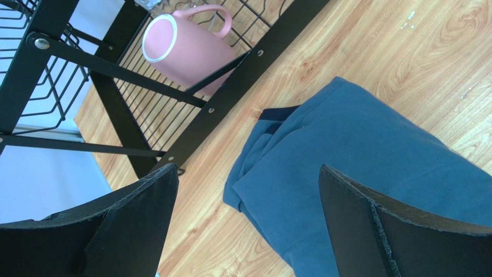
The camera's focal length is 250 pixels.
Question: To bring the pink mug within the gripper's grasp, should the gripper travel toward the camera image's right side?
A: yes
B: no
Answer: B

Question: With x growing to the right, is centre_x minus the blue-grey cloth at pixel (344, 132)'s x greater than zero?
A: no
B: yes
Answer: A

